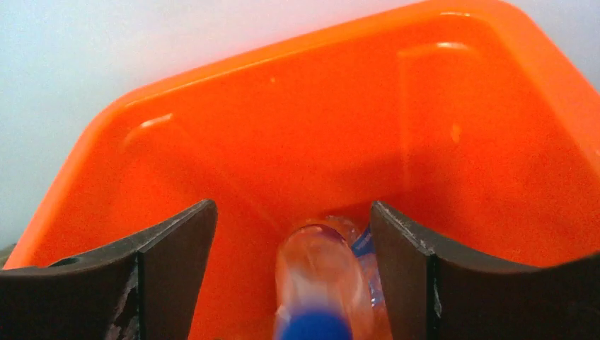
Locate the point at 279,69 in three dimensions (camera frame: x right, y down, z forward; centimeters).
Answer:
(-1.8, -6.9, 21.2)

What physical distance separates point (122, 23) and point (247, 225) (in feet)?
0.757

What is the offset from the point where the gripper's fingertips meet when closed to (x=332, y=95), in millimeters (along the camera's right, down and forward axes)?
(26, -73, 79)

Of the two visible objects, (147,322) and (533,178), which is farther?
(533,178)

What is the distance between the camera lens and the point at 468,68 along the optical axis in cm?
18.1

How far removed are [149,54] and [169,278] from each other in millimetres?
202

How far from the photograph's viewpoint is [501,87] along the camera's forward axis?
0.156 m

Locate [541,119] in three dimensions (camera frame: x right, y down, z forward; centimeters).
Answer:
(10.1, -2.1, 13.0)

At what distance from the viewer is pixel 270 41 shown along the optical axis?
0.745 feet

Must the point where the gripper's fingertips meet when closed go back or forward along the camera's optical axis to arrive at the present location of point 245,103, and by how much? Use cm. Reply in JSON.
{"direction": "forward", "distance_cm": 8.5}

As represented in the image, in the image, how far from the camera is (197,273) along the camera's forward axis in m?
0.117

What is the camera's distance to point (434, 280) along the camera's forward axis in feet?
0.237

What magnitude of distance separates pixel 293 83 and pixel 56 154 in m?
0.275

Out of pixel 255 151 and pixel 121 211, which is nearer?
pixel 121 211

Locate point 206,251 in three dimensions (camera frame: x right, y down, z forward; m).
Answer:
(-0.042, 0.035, 0.128)

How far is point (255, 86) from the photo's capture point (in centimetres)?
22.3

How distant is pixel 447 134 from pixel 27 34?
32.2cm

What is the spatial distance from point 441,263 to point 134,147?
0.247 meters

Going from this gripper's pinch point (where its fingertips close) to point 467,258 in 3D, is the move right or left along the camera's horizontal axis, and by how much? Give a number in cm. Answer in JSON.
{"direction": "right", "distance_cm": 4.6}

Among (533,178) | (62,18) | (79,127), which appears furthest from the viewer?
(79,127)

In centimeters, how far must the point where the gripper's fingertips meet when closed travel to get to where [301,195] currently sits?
18.4

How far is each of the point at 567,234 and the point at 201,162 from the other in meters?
0.261

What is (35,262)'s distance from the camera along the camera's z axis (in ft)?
0.571

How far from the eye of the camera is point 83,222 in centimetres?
20.1

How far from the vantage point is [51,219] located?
0.186 m

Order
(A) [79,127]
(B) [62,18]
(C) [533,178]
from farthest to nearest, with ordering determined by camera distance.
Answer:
(A) [79,127] > (B) [62,18] > (C) [533,178]

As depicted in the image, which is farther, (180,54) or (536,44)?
(180,54)
